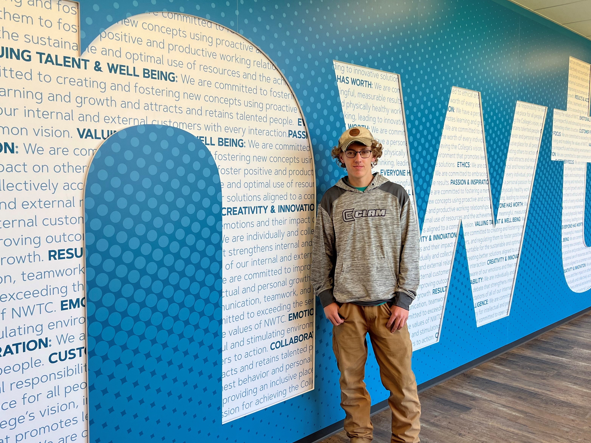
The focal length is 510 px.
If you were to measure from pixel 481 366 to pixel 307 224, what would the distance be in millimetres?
2249

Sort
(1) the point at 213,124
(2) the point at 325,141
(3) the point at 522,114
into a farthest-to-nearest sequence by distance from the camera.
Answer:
(3) the point at 522,114 > (2) the point at 325,141 > (1) the point at 213,124

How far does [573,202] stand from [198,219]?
14.8 ft

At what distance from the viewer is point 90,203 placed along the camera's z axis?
198cm

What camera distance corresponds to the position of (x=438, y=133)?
11.7ft

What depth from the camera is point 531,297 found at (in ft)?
15.5

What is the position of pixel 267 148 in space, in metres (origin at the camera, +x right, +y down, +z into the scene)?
(-0.14, -0.37, 2.57)

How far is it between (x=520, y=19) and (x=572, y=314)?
3.22m

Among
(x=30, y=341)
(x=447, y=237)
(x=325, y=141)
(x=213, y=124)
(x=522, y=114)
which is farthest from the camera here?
(x=522, y=114)

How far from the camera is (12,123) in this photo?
180cm

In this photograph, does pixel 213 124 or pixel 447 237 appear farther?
pixel 447 237

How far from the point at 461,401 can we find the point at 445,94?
211cm

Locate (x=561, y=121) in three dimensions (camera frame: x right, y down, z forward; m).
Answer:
(2.64, -0.99, 5.00)

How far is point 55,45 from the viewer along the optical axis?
6.17 feet

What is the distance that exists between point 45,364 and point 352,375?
150 centimetres

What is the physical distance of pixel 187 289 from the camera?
231cm

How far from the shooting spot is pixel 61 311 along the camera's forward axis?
1946mm

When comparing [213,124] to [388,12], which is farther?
[388,12]

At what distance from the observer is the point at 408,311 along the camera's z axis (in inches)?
106

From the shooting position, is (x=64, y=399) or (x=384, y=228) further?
(x=384, y=228)

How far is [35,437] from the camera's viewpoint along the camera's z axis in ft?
6.24

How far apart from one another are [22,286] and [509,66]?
12.8ft

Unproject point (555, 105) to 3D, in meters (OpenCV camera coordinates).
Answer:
(2.51, -1.12, 4.88)
